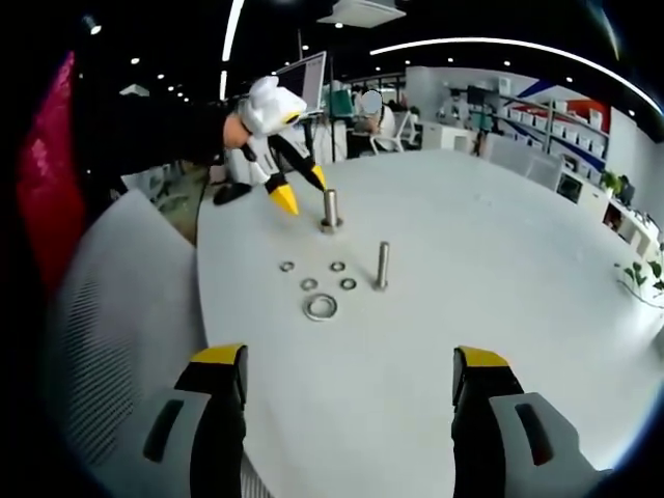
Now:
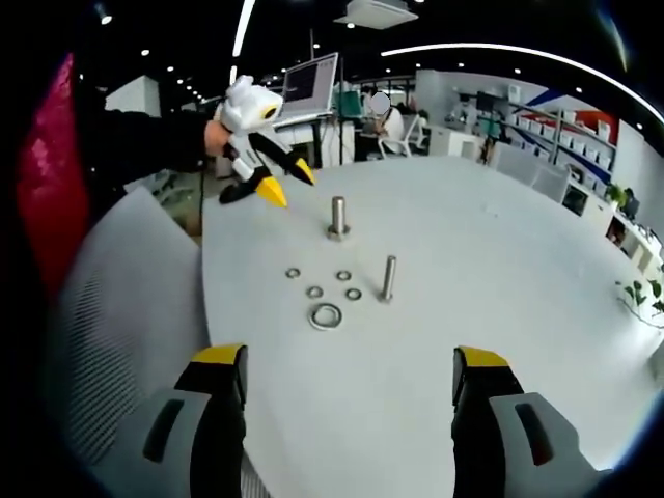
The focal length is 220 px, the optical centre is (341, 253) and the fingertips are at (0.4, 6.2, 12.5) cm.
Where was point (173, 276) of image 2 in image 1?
[169, 277]
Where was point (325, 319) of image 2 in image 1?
[321, 309]
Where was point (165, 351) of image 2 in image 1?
[162, 351]
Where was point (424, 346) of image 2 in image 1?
[421, 334]
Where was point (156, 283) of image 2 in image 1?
[151, 284]
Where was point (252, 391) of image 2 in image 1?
[251, 391]
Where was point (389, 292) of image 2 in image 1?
[384, 279]
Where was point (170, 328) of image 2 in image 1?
[167, 328]
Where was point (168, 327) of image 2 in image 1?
[165, 327]
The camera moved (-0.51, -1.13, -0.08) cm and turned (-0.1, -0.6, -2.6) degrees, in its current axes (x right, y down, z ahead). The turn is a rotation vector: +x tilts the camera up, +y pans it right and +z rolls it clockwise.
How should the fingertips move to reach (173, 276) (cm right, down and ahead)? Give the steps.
Same point in image 1: (169, 277)
Lens distortion: too large to triangulate
Estimated depth ≈ 23.9 cm
Right of the camera ≈ -23.3 cm
Down from the camera ≈ 3.2 cm
From the fingertips = (right, down, depth) - fingertips = (-23.3, 3.2, 23.9) - (0.4, 6.2, 12.5) = (-23.7, -3.0, 11.4) cm
Is that point where the fingertips would close? no
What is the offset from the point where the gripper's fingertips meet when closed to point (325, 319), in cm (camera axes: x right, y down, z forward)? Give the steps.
Same point in image 1: (321, 309)
Lens distortion: too large to triangulate
Estimated depth ≈ 22.6 cm
Right of the camera ≈ -1.7 cm
Down from the camera ≈ 7.0 cm
From the fingertips = (right, down, depth) - fingertips = (-1.7, 7.0, 22.6) - (0.4, 6.2, 12.5) = (-2.1, 0.8, 10.1) cm
Is that point where the fingertips would close? no
